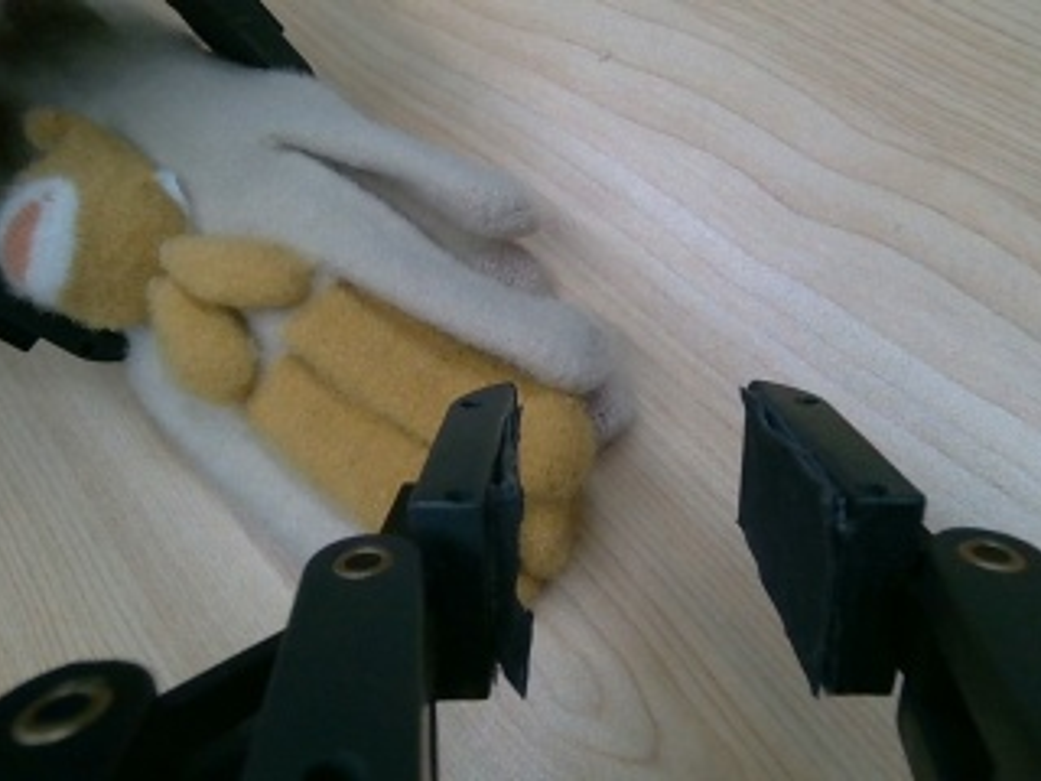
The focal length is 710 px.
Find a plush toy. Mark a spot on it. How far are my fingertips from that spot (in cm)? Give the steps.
Where the fingertips would meet: pixel (627, 431), depth ≈ 11.2 cm
Plush toy: pixel (278, 346), depth ≈ 15.1 cm
Ahead = object depth - fingertip depth = 15.1 - 11.2 = 3.9 cm
Right of the fingertips ≈ -7.1 cm
Down from the fingertips ≈ -1.6 cm
Distance = √(ahead² + right² + down²) = √(3.9² + (-7.1)² + (-1.6)²) = 8.3 cm
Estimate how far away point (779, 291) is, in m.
0.164
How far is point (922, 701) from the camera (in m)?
0.067
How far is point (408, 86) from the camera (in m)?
0.205
